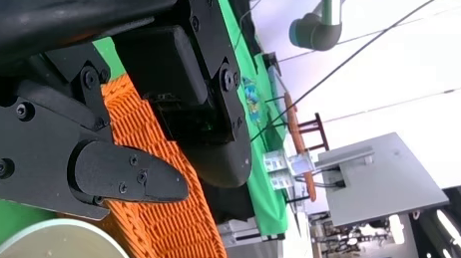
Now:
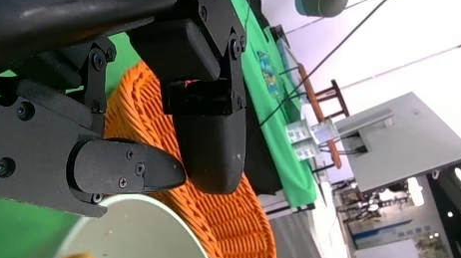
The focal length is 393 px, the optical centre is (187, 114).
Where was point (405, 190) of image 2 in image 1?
[385, 227]
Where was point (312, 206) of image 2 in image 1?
[283, 236]
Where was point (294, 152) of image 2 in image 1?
[270, 181]
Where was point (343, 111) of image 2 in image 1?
[324, 144]
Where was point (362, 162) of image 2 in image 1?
[339, 197]
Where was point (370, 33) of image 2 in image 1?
[361, 70]
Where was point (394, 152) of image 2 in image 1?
[371, 190]
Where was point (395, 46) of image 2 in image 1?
[384, 85]
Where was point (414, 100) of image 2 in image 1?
[396, 140]
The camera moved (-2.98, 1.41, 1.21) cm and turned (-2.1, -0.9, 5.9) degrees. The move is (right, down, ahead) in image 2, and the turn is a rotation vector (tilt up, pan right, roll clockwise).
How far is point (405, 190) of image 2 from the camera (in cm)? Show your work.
Match in image 1: (385, 227)
Lens distortion: small
Without the rotation = (385, 227) rotated by (2.1, 0.9, -5.9) degrees = (401, 191)
Parallax in x = 401 - 405 = -4 px, too small to triangulate
Depth by eye: about 487.8 cm
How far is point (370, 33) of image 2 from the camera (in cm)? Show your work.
Match in image 1: (361, 70)
Lens distortion: small
Without the rotation = (361, 70) rotated by (2.1, 0.9, -5.9) degrees = (363, 37)
Parallax in x = 363 - 370 = -7 px, too small to triangulate
Depth by eye: about 181.0 cm
